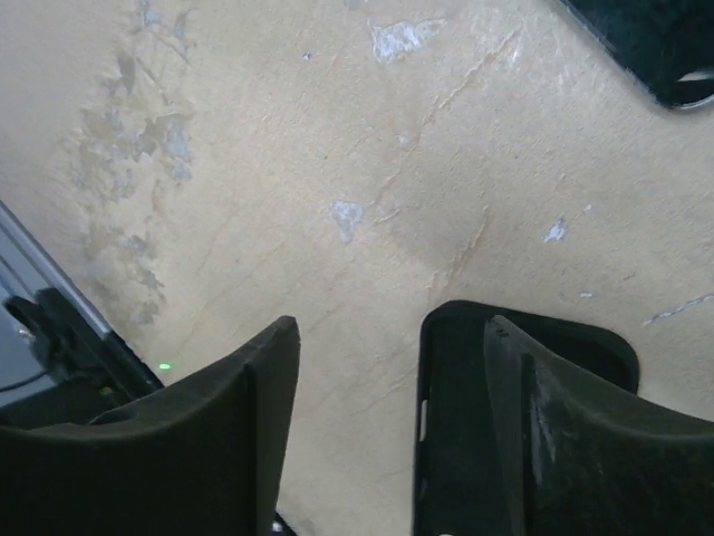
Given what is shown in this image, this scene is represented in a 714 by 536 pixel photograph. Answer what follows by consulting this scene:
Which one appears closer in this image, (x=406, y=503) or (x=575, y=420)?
(x=575, y=420)

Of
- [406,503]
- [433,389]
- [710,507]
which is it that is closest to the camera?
[710,507]

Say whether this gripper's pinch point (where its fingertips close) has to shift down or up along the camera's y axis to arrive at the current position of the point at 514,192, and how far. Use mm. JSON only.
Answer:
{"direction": "up", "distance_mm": 43}

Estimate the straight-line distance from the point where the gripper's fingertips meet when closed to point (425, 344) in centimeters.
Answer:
4.4

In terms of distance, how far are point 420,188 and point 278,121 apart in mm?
73

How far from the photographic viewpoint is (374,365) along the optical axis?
0.212m

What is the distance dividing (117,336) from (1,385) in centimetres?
23.4

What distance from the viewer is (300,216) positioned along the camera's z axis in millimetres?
217

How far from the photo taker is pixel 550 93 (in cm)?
14.5

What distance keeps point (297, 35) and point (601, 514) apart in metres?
0.191

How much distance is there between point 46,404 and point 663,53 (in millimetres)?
350

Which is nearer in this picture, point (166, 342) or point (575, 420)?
point (575, 420)

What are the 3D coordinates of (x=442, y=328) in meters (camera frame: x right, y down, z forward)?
(0.033, 0.023, 0.185)

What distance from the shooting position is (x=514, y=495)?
10.7cm

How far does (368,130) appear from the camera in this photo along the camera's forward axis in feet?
0.611

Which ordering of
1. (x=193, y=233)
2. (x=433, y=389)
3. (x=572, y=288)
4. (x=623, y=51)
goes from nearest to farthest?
(x=623, y=51) < (x=572, y=288) < (x=433, y=389) < (x=193, y=233)

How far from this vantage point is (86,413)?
306 mm

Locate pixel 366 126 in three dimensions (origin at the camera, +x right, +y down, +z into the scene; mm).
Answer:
(4, -54, 186)

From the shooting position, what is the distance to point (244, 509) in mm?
93

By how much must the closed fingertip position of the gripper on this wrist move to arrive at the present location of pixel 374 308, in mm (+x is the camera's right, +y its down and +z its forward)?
(-3, 0, 56)

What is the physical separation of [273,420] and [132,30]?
0.751ft

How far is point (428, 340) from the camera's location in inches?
7.40

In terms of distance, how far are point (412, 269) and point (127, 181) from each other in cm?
18.8

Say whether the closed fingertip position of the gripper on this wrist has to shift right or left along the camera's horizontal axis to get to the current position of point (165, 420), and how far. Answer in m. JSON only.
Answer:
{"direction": "left", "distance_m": 0.039}

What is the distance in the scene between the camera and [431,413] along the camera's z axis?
19.7 centimetres

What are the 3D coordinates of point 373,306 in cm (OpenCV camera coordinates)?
(0.7, 1.6, 20.5)

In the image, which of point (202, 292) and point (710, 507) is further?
point (202, 292)
